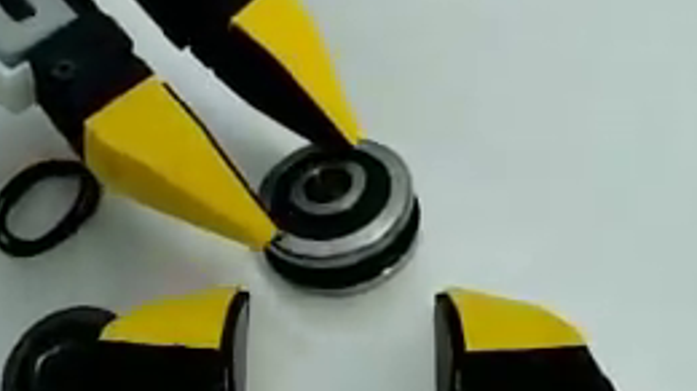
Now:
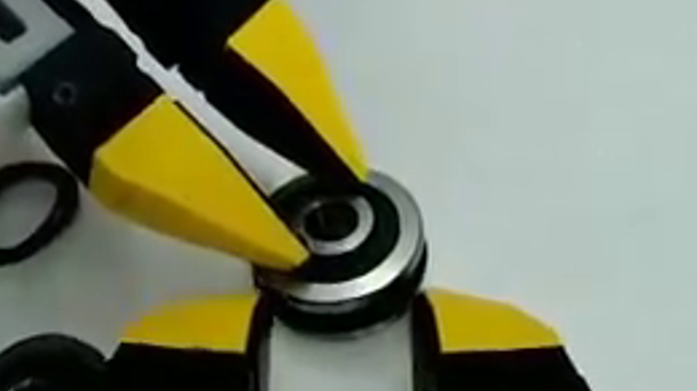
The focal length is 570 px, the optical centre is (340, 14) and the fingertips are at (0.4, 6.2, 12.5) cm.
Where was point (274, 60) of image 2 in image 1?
[276, 36]
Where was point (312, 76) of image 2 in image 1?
[311, 52]
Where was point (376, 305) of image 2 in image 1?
[370, 259]
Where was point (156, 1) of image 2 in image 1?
out of view
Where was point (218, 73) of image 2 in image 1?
[224, 50]
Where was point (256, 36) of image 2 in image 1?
[259, 15]
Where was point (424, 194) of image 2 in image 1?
[418, 165]
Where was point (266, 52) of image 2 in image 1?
[269, 29]
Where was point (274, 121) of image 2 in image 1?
[276, 93]
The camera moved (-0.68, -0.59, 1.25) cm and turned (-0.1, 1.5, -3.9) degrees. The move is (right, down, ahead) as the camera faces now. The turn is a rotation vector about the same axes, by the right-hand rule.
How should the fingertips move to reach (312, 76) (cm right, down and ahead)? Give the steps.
Same point in image 1: (311, 52)
Lens distortion: small
With the camera's turn undone = (311, 52) rotated by (0.1, -1.5, 3.9) degrees = (294, 48)
Disparity in y = 48 − 76 = -28 px
Pixels from centre = 48 − 14 = 34 px
Depth = (focal length × move down − pixels from centre × move ahead) ÷ disparity = (570 × (-0.59) − 34 × 1.25) ÷ (-28) = (-336.3 − 42.5) ÷ (-28) = -378.8 ÷ (-28) = 13.5 cm
Right of the camera = (x − centre x) × depth ÷ focal length = (312 − 340) × 13.5 ÷ 570 = -0.7 cm
Down from the camera = (y − centre y) × depth ÷ focal length = (76 − 14) × 13.5 ÷ 570 = 1.5 cm
Offset = (right, down, depth) − fingertips = (-0.7, 1.5, 13.5) − (0.4, 6.2, 12.5) = (-1.1, -4.7, 1.0) cm
Would closing now pinch that exact spot? no
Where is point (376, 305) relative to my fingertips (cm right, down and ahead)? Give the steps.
Same point in image 1: (370, 259)
Lens distortion: too large to triangulate
Depth by eye ≈ 11.4 cm
Right of the camera ≈ 0.8 cm
Down from the camera ≈ 6.4 cm
Offset = (right, down, depth) − fingertips = (0.8, 6.4, 11.4) − (0.4, 6.2, 12.5) = (0.4, 0.2, -1.1) cm
Would closing now pinch that exact spot? yes
